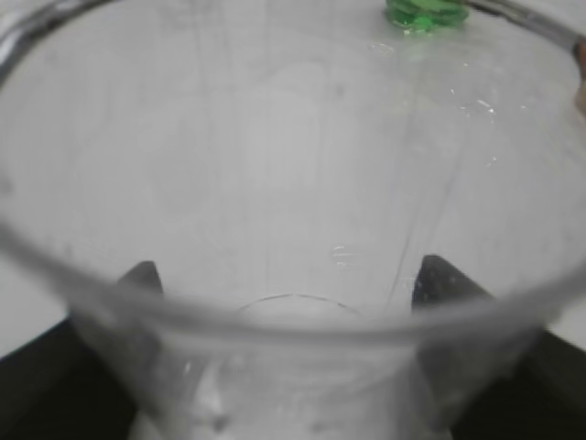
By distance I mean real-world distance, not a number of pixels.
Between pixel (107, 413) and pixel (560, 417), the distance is 3.1 inches.
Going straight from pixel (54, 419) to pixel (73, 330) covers 0.9 inches.
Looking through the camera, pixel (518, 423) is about 3.0 inches away.
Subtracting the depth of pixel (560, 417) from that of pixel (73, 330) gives 0.9 inches.
